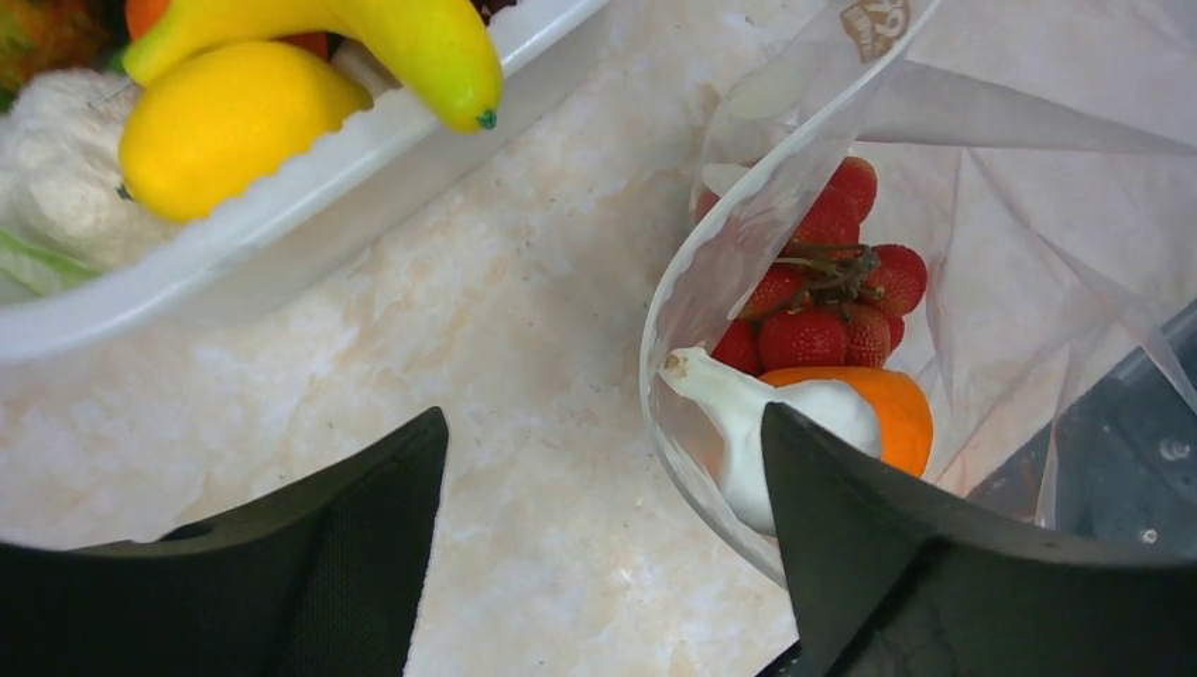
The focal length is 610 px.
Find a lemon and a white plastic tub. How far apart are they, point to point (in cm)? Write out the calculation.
Lemon: pixel (239, 109), depth ≈ 20.2 cm
White plastic tub: pixel (280, 232), depth ≈ 18.4 cm
Offset in the image plane ≈ 5.1 cm
Depth offset = 20.2 − 18.4 = 1.8 cm
Straight-line distance = √(offset in the image plane² + depth offset²) = √(5.1² + 1.8²) = 5.4 cm
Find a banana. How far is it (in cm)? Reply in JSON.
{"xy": [425, 35], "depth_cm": 14.6}
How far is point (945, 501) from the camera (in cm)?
8.8
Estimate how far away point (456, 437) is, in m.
0.33
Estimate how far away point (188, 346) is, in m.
0.32
